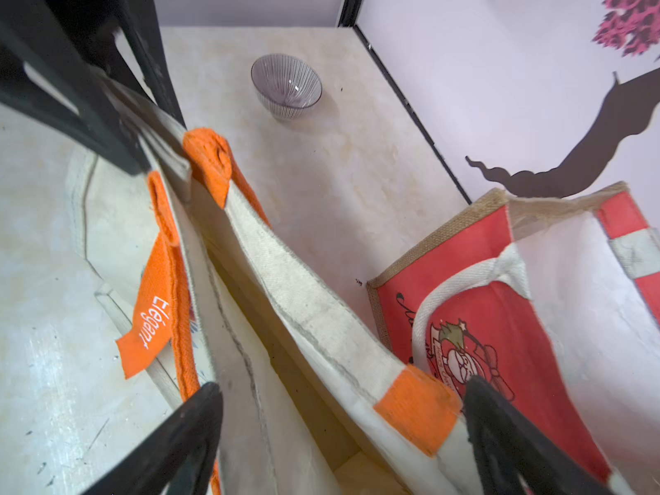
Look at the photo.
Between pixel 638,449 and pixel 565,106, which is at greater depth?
Pixel 565,106.
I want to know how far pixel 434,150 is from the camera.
59.0 cm.
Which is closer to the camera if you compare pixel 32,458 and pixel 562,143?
Pixel 32,458.
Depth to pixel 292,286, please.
14.0 cm.
